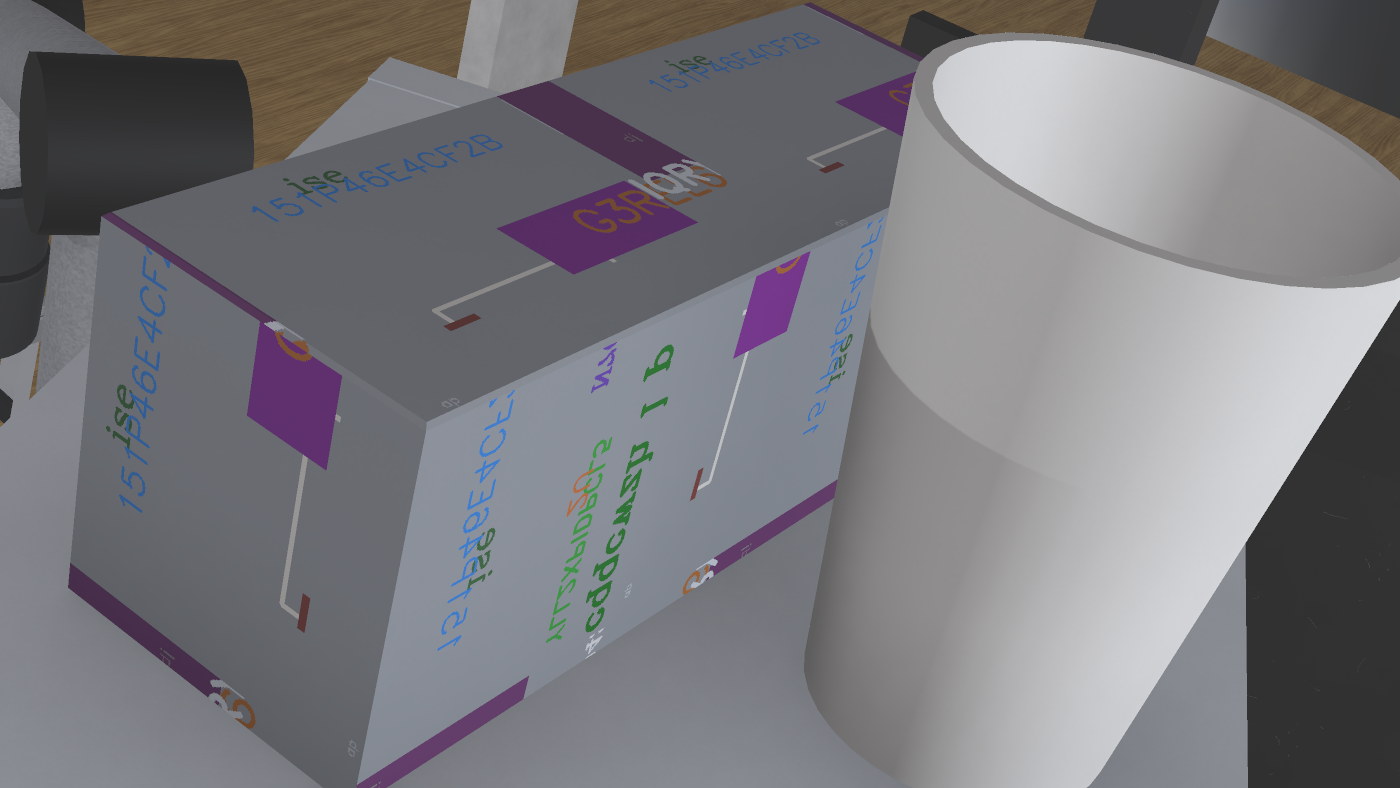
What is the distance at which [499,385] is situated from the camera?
29.2 centimetres

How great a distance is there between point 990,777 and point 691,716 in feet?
0.172

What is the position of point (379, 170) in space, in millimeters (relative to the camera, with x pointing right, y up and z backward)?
(-53, 37, -339)

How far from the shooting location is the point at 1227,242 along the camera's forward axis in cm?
35.6

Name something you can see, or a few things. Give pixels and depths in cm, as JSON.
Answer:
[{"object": "box", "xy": [483, 383], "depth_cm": 29.1}]

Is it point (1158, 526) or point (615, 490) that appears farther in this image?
point (615, 490)

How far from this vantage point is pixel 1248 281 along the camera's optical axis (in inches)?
11.17

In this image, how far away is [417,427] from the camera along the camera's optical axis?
11.03 inches

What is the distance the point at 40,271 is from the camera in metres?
1.011

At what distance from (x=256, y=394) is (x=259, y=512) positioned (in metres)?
0.020

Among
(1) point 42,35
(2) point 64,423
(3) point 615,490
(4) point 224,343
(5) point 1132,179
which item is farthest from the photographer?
(1) point 42,35

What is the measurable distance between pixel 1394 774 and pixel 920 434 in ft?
3.758

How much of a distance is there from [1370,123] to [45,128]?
491.9 cm

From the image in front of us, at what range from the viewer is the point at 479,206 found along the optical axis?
0.336 metres

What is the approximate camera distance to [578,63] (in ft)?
13.993

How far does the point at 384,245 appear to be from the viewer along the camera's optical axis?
31.8 cm

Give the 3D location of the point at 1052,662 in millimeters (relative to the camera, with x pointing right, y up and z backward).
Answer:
(57, -43, -330)

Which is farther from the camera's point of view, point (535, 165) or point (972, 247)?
point (535, 165)
